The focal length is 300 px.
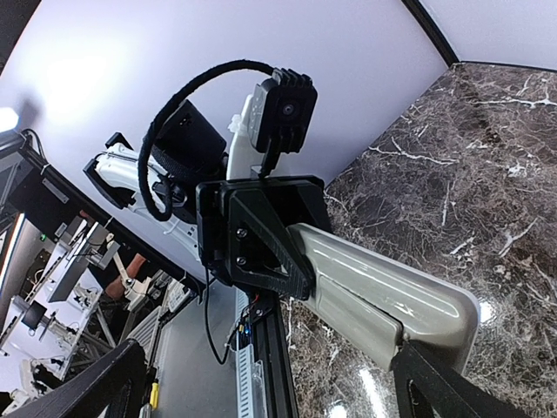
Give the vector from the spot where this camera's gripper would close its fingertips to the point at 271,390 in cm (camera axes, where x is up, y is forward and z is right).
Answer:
(-24.1, 33.0, 0.1)

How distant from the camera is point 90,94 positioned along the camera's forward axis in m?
0.63

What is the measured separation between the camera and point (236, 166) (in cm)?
21.9

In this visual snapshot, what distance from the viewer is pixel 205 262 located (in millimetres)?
226

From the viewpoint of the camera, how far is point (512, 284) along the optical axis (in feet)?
0.83

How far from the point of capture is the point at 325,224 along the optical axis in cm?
19.1

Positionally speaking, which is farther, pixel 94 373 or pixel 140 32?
pixel 140 32

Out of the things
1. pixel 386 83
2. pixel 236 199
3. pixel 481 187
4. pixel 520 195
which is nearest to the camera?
pixel 236 199

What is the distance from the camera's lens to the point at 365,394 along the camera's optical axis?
1.010ft

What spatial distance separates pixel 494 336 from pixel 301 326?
315 millimetres

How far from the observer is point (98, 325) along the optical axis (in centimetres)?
321.0

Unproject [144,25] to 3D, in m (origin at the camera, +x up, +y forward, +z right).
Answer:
(0.439, 0.577, -0.299)

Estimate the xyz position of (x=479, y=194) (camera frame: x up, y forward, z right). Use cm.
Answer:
(2.2, 36.3, 30.7)

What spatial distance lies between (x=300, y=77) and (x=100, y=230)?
947 mm

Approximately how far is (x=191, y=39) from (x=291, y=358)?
69.7 centimetres

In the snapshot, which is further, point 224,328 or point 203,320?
point 203,320

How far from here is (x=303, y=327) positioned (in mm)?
478

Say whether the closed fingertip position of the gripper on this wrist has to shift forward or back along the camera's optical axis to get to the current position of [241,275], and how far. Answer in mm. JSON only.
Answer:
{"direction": "forward", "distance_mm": 108}

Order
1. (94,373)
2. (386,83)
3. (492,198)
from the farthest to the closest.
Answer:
(386,83), (492,198), (94,373)

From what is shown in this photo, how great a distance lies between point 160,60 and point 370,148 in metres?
0.55

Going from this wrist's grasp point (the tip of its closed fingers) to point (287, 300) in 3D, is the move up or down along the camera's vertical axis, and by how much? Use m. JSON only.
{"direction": "down", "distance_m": 0.123}

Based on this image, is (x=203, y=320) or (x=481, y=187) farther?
(x=203, y=320)

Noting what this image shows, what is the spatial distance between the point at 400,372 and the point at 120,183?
0.46 metres

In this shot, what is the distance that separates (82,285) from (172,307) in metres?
3.10

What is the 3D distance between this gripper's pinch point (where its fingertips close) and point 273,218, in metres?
0.10

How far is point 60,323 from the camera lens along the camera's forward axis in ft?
8.68

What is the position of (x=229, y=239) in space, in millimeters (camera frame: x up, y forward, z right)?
(-20, 207, -29)
